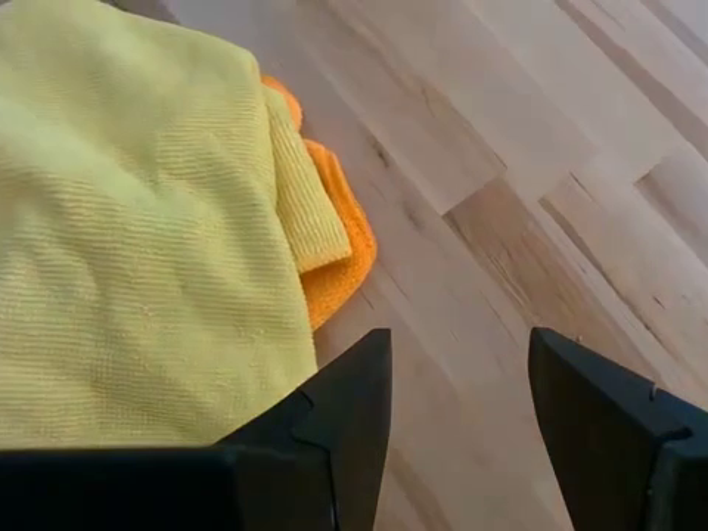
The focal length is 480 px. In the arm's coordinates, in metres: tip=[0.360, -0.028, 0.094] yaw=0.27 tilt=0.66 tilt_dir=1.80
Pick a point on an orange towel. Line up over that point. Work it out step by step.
Orange towel: at (332, 280)
Going straight down, the gripper lands at: (440, 381)
Offset right in the image ≈ -0.045 m
Offset up in the image ≈ 0.038 m
Image right, in the arm's axes = (cos(yaw), sin(yaw)) = (cos(0.27), sin(0.27)) = (0.964, 0.267)
Image up, in the arm's axes = (-sin(yaw), cos(yaw)) = (-0.267, 0.964)
Move = offset right × image right + offset up × image up = -0.045 × (0.964, 0.267) + 0.038 × (-0.267, 0.964) = (-0.054, 0.025) m
New position = tip + move = (0.360, -0.028) + (-0.054, 0.025) = (0.306, -0.003) m
Length of the move = √((-0.054)² + 0.025²) = 0.060 m
Lined up before moving (within 0.02 m)? 0.060 ≥ 0.02, so no
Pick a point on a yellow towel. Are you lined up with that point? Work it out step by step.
Yellow towel: at (133, 189)
Going straight down, the gripper lands at: (440, 381)
Offset right in the image ≈ -0.110 m
Offset up in the image ≈ 0.060 m
Image right, in the arm's axes = (cos(yaw), sin(yaw)) = (cos(0.27), sin(0.27)) = (0.964, 0.267)
Image up, in the arm's axes = (-sin(yaw), cos(yaw)) = (-0.267, 0.964)
Move = offset right × image right + offset up × image up = -0.110 × (0.964, 0.267) + 0.060 × (-0.267, 0.964) = (-0.122, 0.028) m
New position = tip + move = (0.360, -0.028) + (-0.122, 0.028) = (0.238, 0.000) m
Length of the move = √((-0.122)² + 0.028²) = 0.125 m
Lined up (within 0.02 m)? 0.125 ≥ 0.02, so no
